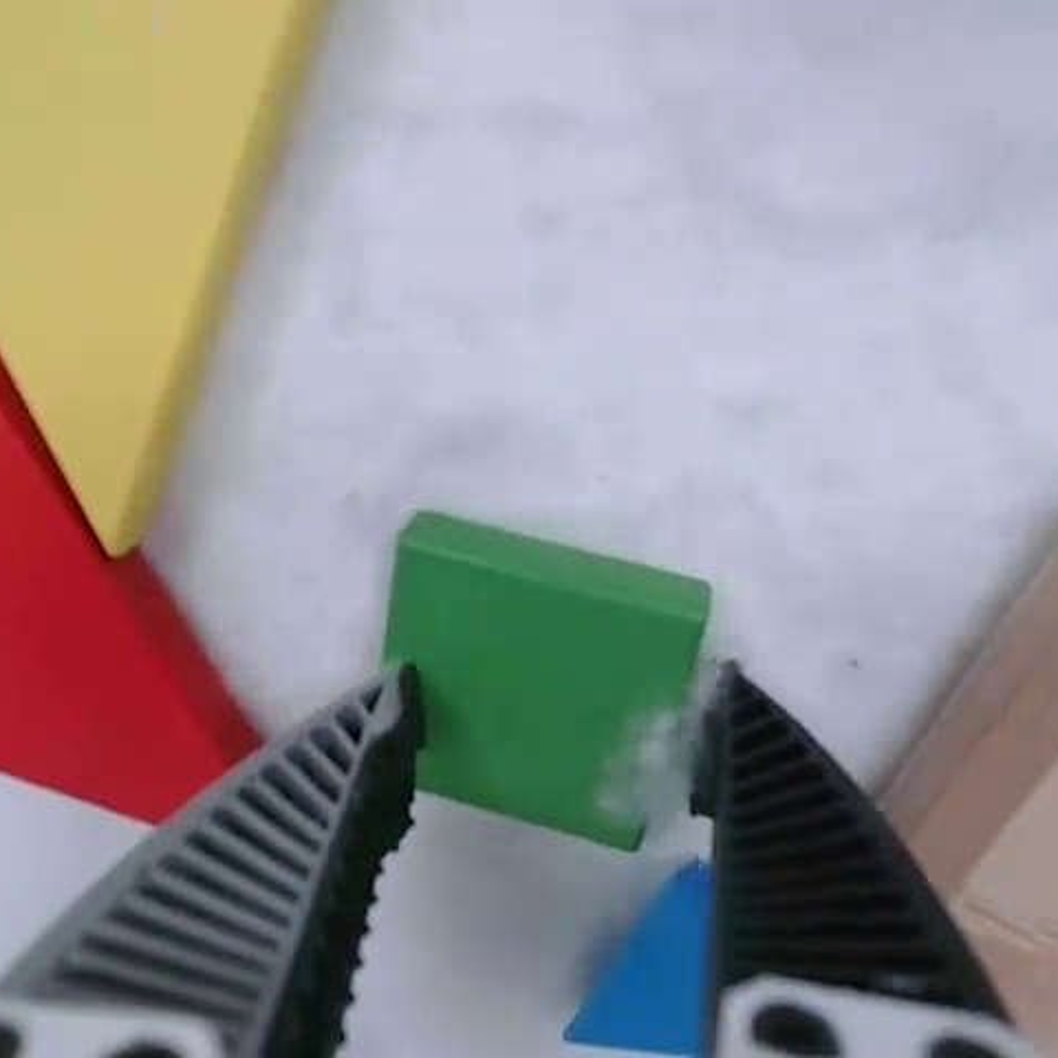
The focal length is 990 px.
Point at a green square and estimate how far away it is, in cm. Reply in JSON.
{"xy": [545, 649], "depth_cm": 11.6}
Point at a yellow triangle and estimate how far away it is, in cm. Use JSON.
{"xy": [84, 142], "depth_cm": 9.8}
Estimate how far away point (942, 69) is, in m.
0.096
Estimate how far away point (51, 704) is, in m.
0.123
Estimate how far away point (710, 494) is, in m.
0.114
